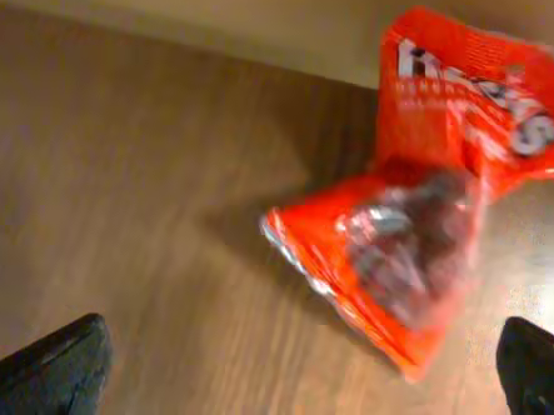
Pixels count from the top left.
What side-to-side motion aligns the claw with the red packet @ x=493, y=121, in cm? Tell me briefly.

Approximately 8.1 centimeters to the right.

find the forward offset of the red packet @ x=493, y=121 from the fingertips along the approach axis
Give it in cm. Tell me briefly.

Around 9.8 centimeters forward.

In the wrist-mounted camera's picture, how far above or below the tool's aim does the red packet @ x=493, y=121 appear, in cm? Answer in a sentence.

Go 2.5 centimeters up.

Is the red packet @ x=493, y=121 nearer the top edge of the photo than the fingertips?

Yes.

